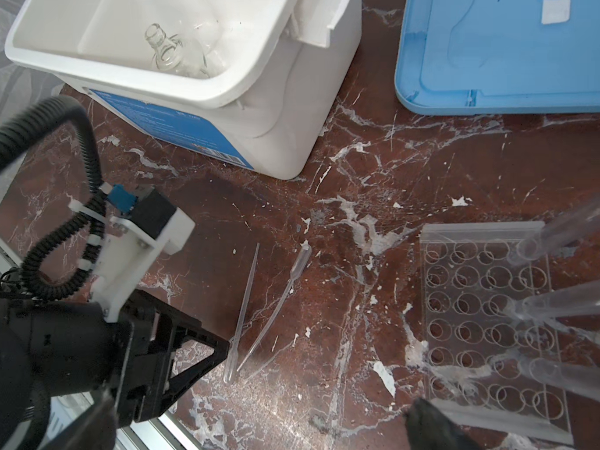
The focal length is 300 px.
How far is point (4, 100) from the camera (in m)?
0.577
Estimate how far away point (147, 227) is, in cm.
20.3
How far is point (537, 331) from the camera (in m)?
0.222
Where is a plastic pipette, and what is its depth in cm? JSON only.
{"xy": [304, 253], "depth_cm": 30.6}
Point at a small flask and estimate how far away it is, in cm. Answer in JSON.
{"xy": [176, 52], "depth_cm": 37.9}
